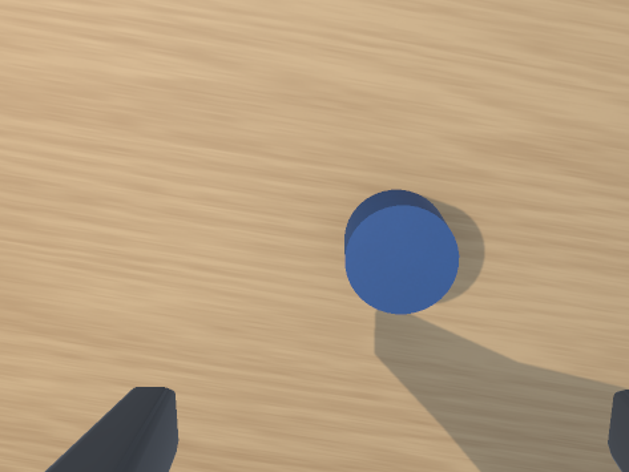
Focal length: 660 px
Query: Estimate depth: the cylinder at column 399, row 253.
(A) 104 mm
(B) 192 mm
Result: (B) 192 mm
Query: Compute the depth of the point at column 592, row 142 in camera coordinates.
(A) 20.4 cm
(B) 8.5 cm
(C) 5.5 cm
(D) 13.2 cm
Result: (A) 20.4 cm
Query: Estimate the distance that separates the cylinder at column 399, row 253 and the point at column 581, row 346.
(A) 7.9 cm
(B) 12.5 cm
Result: (A) 7.9 cm
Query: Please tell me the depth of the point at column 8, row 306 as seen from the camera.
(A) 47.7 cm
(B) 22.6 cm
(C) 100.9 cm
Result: (B) 22.6 cm
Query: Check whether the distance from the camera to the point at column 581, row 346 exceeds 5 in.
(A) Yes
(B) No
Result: (A) Yes
